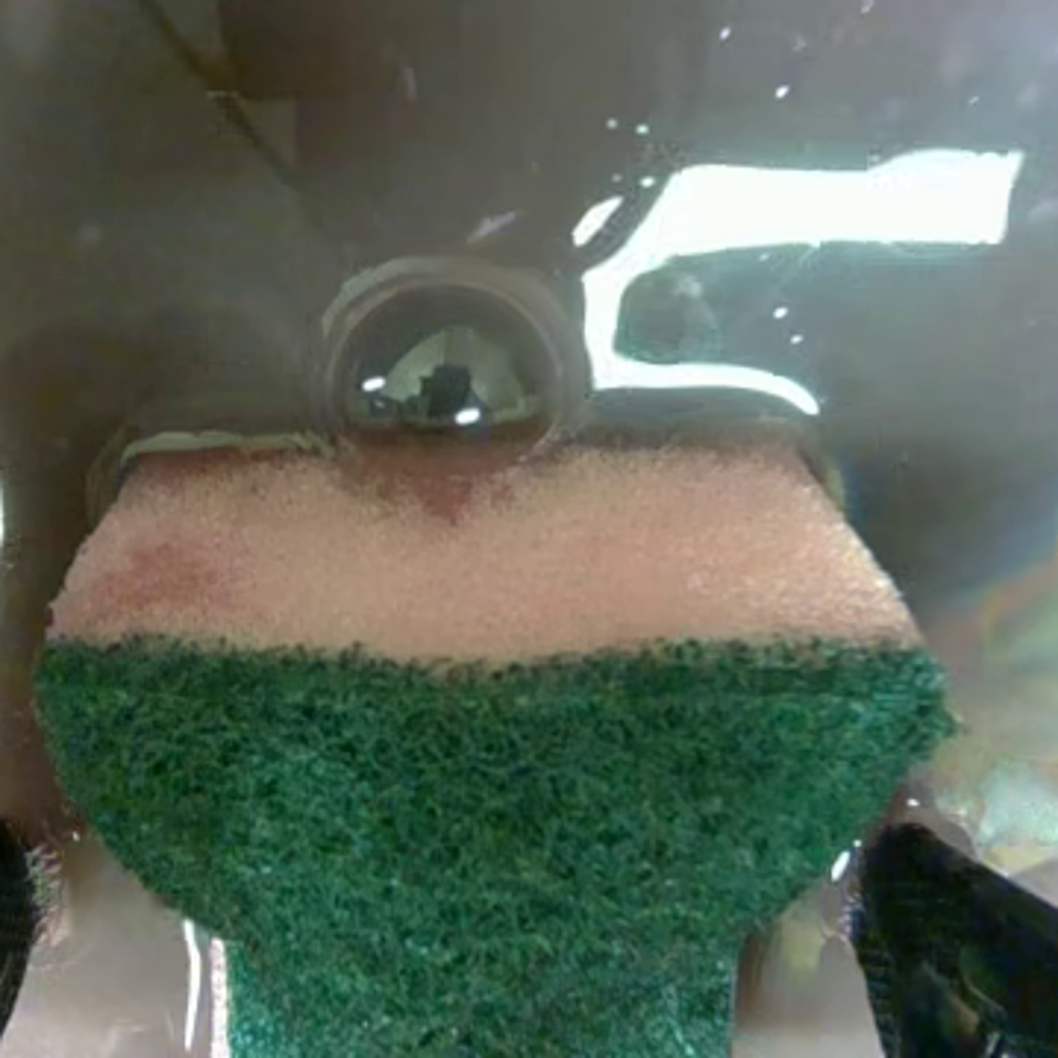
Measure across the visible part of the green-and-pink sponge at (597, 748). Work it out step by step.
True size ~ 6.1 cm
Endpoints: (55, 758), (937, 742)
Size in the image = sqrt((937 - 55)**2 + (758 - 742)**2) = 882 px
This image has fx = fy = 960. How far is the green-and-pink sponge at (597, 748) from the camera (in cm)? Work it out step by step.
Distance = focal length * true size / size in the image = 960 * 6.1 / 882 = 6.6 cm
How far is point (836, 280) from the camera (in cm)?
7.0
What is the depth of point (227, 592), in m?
0.067
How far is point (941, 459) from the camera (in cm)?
7.6
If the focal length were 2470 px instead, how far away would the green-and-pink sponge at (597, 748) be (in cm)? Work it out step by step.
Distance = focal length * true size / size in the image = 2470 * 6.1 / 882 = 17.1 cm
